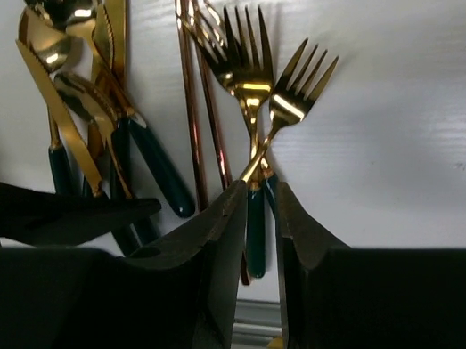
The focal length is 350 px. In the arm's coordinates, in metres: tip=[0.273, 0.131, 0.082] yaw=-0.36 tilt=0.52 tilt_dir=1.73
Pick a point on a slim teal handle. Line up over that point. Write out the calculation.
Slim teal handle: pixel (61, 167)
Where the gripper would land: (296, 130)
Gap right in the picture ≈ -0.175 m
Gap up in the picture ≈ -0.044 m
Picture right, in the arm's axes = (cos(yaw), sin(yaw)) = (cos(-0.36), sin(-0.36)) = (0.936, -0.352)
Picture up, in the arm's axes = (-sin(yaw), cos(yaw)) = (0.352, 0.936)
Move = gap right × picture right + gap up × picture up = -0.175 × (0.936, -0.352) + (-0.044) × (0.352, 0.936) = (-0.179, 0.020) m
Target = tip + move = (0.273, 0.131) + (-0.179, 0.020) = (0.094, 0.151) m
Length of the move = √((-0.179)² + 0.020²) = 0.180 m
Lined up already (within 0.02 m)? 0.180 ≥ 0.02, so no
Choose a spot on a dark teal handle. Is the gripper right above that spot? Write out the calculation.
Dark teal handle: pixel (257, 213)
Where the gripper would land: (296, 130)
Gap right in the picture ≈ -0.022 m
Gap up in the picture ≈ -0.060 m
Picture right, in the arm's axes = (cos(yaw), sin(yaw)) = (cos(-0.36), sin(-0.36)) = (0.936, -0.352)
Picture up, in the arm's axes = (-sin(yaw), cos(yaw)) = (0.352, 0.936)
Move = gap right × picture right + gap up × picture up = -0.022 × (0.936, -0.352) + (-0.060) × (0.352, 0.936) = (-0.042, -0.048) m
Target = tip + move = (0.273, 0.131) + (-0.042, -0.048) = (0.231, 0.083) m
Length of the move = √((-0.042)² + (-0.048)²) = 0.064 m
Lined up (within 0.02 m)? 0.064 ≥ 0.02, so no
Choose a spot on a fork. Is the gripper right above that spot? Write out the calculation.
Fork: pixel (294, 97)
Where the gripper would land: (296, 130)
Gap right in the picture ≈ 0.000 m
Gap up in the picture ≈ 0.021 m
Picture right, in the arm's axes = (cos(yaw), sin(yaw)) = (cos(-0.36), sin(-0.36)) = (0.936, -0.352)
Picture up, in the arm's axes = (-sin(yaw), cos(yaw)) = (0.352, 0.936)
Move = gap right × picture right + gap up × picture up = 0.000 × (0.936, -0.352) + 0.021 × (0.352, 0.936) = (0.007, 0.020) m
Target = tip + move = (0.273, 0.131) + (0.007, 0.020) = (0.280, 0.151) m
Length of the move = √(0.007² + 0.020²) = 0.021 m
Lined up (within 0.02 m)? 0.021 ≥ 0.02, so no
